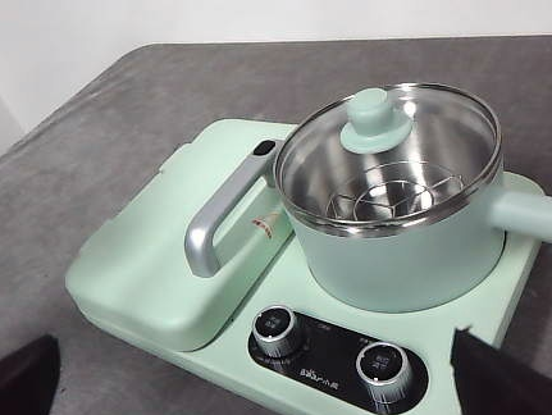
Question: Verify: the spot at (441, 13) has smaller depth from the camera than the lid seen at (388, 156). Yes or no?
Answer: no

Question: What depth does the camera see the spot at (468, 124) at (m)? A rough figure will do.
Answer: 0.42 meters

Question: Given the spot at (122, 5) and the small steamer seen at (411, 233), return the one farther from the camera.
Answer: the spot at (122, 5)

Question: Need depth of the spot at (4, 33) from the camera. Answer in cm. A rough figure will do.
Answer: 131 centimeters

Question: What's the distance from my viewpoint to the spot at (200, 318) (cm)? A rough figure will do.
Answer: 43 centimeters

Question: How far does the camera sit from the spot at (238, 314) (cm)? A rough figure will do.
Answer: 45 centimeters

